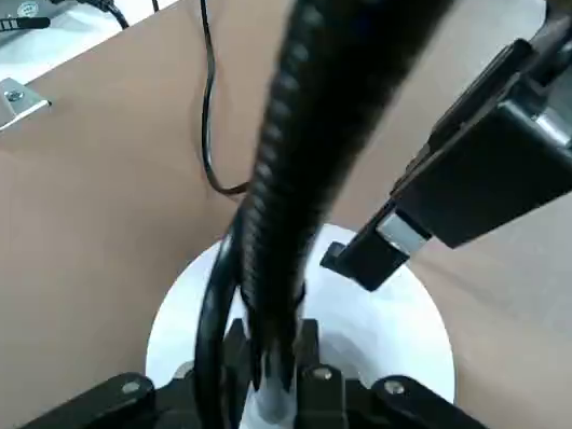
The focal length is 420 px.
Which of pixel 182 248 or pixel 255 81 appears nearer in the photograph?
pixel 182 248

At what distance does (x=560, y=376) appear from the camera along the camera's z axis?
0.667 ft

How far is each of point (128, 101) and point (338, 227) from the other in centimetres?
17.9

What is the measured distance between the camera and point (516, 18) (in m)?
0.418

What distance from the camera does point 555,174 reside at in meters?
0.085

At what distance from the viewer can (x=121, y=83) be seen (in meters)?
0.314

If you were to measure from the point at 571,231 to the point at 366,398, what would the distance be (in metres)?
0.224

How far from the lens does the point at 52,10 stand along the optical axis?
36.8 centimetres

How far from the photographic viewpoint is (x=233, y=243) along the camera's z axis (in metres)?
0.079

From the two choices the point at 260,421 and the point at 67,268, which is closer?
the point at 260,421

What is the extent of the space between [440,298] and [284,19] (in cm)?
29.2

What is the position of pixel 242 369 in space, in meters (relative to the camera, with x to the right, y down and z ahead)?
(-0.013, 0.047, 0.127)

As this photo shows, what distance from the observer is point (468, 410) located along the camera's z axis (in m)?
0.192

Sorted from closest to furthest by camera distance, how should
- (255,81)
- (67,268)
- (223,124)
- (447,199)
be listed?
(447,199)
(67,268)
(223,124)
(255,81)

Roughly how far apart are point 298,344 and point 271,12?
35.9cm

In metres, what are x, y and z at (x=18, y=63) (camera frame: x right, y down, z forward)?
(-0.210, -0.120, 0.331)

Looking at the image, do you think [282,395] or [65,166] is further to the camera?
[65,166]

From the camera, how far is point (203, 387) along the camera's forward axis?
0.319 feet

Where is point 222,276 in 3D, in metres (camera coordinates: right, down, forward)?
(-0.012, 0.012, 0.084)

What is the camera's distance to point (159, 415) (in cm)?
9.4

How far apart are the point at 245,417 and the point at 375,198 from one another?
151 millimetres

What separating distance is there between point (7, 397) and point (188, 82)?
230 mm

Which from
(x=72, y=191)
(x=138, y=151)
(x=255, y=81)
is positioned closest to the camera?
(x=72, y=191)
